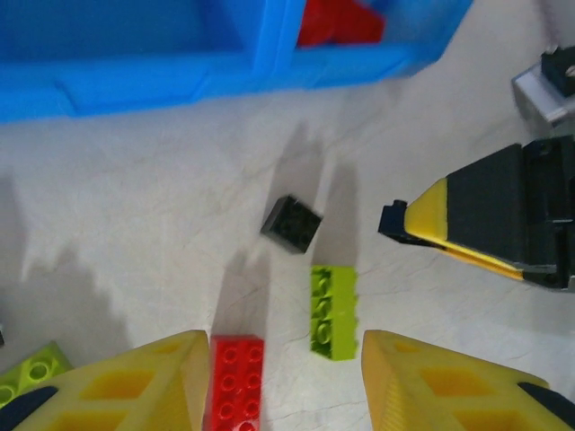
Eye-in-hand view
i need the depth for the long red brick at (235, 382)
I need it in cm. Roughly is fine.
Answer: about 21 cm
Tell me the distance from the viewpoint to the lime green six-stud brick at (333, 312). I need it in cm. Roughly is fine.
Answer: about 24 cm
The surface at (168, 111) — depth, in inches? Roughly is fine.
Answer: about 9 in
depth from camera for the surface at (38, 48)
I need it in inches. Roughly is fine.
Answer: about 8 in
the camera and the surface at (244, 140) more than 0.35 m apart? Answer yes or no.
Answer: no
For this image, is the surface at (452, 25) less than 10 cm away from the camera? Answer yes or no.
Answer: no
